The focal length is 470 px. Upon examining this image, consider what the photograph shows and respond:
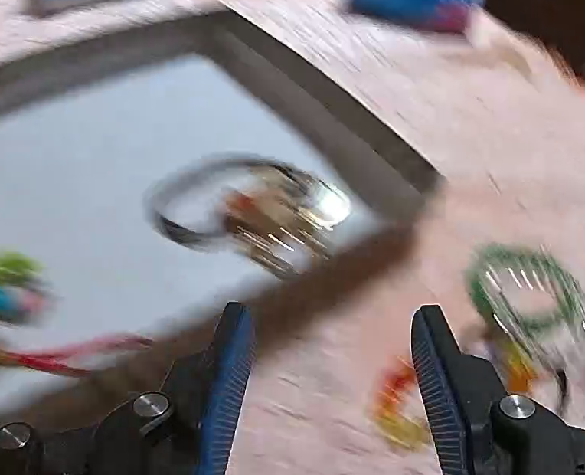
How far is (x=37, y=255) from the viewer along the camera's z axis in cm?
20.6

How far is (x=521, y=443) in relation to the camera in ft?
0.224

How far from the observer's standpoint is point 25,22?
0.366 metres

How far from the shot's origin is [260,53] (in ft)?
1.017

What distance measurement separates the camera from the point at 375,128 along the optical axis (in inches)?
9.83

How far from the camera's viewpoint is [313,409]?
0.587 feet

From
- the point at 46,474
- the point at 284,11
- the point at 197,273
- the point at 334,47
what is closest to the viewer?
the point at 46,474

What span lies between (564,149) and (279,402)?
294 millimetres

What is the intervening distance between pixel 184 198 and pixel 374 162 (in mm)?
105

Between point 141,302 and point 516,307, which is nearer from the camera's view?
point 141,302

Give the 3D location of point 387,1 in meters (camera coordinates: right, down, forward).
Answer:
(0.092, -0.232, 0.417)

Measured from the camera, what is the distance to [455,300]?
0.220 metres

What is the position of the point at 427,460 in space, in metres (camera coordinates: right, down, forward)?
(0.052, 0.089, 0.167)

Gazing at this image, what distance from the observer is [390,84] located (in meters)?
0.346

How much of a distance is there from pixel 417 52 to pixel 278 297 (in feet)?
0.990

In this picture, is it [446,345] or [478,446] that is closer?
[478,446]

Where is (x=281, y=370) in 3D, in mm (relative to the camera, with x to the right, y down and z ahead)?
(-5, 54, 188)

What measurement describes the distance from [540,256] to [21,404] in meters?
0.261

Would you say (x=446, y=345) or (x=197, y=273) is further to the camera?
(x=197, y=273)

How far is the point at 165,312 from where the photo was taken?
0.650 feet

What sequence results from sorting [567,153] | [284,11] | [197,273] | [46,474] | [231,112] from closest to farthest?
[46,474] → [197,273] → [231,112] → [567,153] → [284,11]

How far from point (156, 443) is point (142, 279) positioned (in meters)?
0.140

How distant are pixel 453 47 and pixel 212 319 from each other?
37.0 cm
